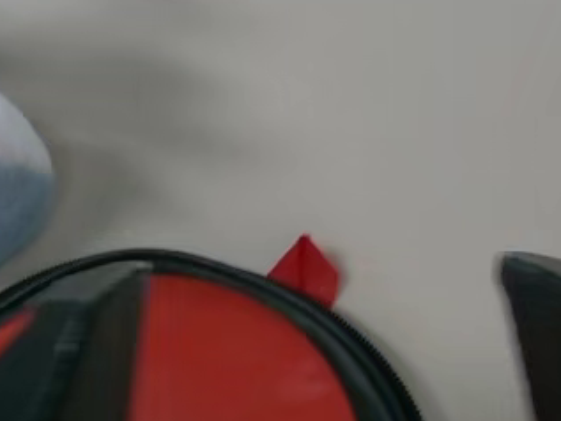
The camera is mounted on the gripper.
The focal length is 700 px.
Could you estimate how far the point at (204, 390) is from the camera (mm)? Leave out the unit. 212
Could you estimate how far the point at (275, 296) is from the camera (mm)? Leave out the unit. 234
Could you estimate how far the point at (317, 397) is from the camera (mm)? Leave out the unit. 207
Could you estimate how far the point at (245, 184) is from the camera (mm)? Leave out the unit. 280
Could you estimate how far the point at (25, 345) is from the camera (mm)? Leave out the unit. 73
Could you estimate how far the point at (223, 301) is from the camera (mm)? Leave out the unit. 232
